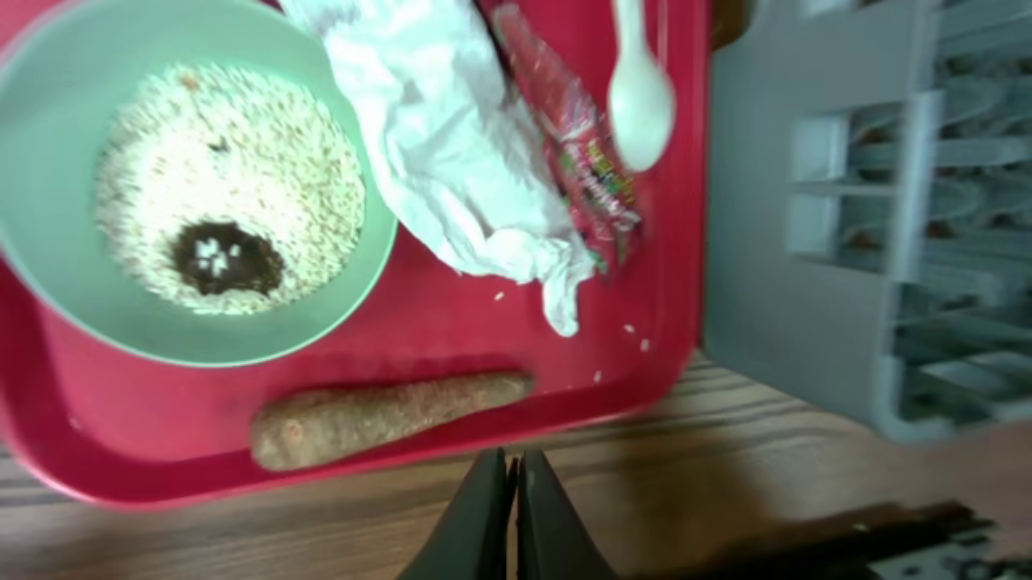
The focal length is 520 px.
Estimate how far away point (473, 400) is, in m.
0.237
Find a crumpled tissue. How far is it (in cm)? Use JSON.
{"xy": [453, 147], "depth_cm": 19.7}
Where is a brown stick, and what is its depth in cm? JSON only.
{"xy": [389, 418], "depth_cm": 22.1}
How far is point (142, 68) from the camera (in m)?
0.184
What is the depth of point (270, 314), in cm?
20.5
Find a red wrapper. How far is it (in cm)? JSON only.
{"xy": [573, 136], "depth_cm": 23.1}
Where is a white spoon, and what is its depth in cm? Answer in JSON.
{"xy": [640, 97], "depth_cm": 24.1}
